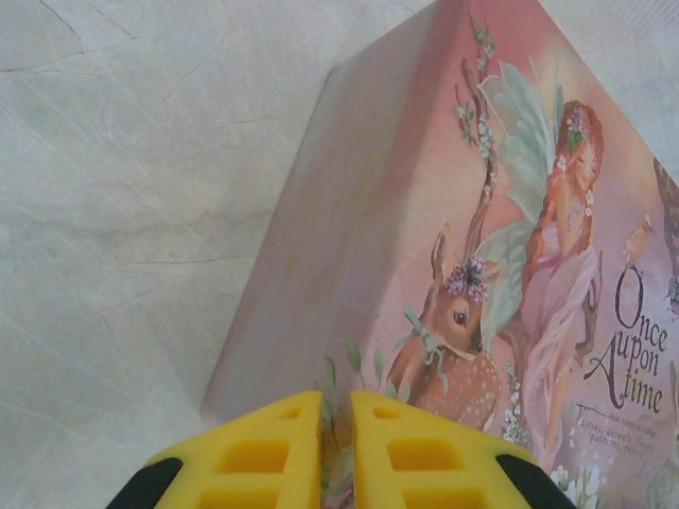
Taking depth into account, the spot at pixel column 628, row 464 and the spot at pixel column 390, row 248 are 16.2 cm apart.
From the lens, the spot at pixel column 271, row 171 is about 17.8 cm away.
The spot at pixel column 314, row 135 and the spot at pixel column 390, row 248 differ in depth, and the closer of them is the spot at pixel column 390, row 248.
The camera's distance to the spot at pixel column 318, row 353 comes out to 10.7 cm.
